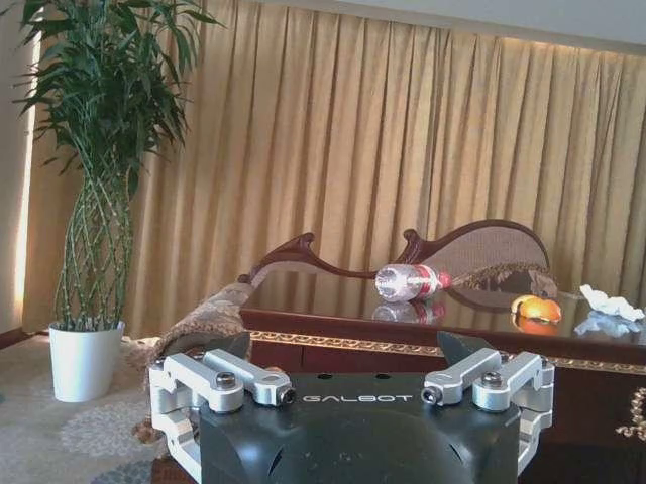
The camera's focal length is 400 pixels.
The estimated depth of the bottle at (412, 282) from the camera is 0.7 metres.
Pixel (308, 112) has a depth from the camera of 2.6 metres.
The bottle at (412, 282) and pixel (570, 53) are 2.9 metres apart.
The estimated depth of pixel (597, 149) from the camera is 2.8 metres.
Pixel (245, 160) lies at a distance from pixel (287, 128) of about 0.3 metres.
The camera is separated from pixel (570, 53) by 2.7 metres.
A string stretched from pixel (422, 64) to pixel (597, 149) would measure 1.4 metres.
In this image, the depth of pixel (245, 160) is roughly 2.6 metres.
